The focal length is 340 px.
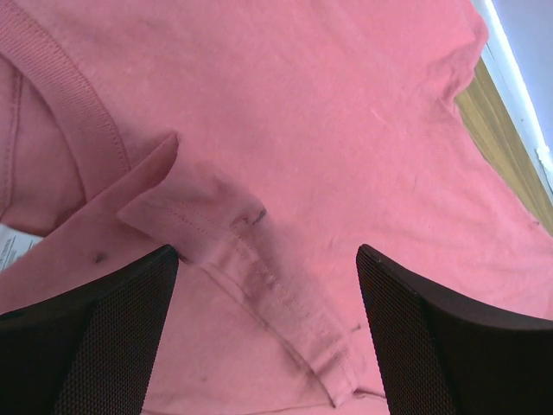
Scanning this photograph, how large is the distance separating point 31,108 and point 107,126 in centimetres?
2.8

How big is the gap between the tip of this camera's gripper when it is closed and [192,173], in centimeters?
5.7

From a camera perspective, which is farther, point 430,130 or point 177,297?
point 430,130

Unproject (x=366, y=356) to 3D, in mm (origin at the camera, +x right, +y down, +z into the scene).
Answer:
(71, 116, 271)

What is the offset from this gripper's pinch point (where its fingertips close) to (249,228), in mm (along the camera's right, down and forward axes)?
(-11, -7, 46)

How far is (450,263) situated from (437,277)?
0.85 inches

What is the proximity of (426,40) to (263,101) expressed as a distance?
0.149 m

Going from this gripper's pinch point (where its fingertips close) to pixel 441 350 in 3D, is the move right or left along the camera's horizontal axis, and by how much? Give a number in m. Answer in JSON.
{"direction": "right", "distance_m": 0.041}

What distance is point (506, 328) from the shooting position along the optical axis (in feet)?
0.186

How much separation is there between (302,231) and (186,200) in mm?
80

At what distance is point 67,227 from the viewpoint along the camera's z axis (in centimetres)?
14.5

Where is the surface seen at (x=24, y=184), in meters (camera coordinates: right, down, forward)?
(-0.104, -0.011, 0.137)

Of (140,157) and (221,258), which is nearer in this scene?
(140,157)

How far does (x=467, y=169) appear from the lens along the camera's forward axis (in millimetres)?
300

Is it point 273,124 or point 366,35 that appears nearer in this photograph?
point 273,124

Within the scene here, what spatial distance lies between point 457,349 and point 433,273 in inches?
10.24

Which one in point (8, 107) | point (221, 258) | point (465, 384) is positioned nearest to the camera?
point (465, 384)

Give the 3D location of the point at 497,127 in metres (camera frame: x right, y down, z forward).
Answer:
(0.213, -0.083, 0.327)

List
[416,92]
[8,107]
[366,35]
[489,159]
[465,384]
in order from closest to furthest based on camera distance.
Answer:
[465,384] < [8,107] < [366,35] < [416,92] < [489,159]

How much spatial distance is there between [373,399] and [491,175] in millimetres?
232

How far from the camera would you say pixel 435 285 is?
9.7cm

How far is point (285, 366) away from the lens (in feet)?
0.732

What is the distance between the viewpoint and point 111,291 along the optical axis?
93mm

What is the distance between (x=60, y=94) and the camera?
138mm

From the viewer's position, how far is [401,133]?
9.86 inches

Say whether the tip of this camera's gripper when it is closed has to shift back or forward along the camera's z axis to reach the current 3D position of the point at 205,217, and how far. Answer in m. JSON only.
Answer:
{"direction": "forward", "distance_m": 0.025}

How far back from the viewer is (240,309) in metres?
0.199
